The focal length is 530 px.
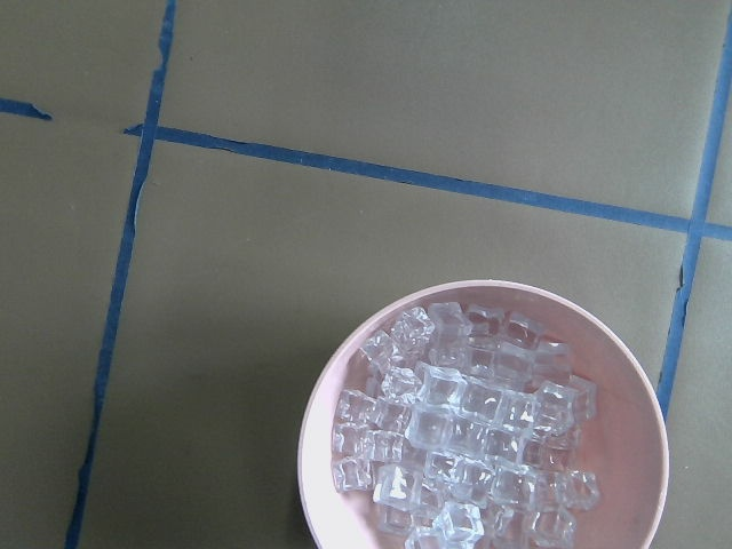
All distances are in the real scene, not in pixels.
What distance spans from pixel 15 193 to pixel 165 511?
262mm

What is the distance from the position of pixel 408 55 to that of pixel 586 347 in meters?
0.236

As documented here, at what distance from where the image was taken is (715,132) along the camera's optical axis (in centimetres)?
37.8

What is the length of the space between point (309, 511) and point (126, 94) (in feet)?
1.040

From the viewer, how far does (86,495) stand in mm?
393

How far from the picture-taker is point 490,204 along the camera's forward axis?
1.258 feet

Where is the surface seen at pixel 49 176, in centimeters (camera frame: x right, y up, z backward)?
(-23.6, 7.1, -39.2)

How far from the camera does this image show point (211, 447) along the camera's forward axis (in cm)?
39.1

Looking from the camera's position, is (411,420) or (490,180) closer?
(411,420)

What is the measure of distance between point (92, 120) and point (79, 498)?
0.922 feet

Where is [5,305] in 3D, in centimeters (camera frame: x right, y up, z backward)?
(-27.1, -2.5, -39.4)

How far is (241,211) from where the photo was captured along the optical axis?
38.9 centimetres

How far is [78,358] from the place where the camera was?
15.46 inches

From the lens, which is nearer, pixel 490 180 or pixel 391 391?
pixel 391 391

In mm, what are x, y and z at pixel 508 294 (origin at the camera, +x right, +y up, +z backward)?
(81, -12, -303)

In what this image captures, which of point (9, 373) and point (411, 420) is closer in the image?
point (411, 420)

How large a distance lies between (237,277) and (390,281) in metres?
0.113

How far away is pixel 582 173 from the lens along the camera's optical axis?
1.250 feet

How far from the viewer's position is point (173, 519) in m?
0.392

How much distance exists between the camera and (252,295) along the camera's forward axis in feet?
1.277

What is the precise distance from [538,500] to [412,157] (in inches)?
9.66
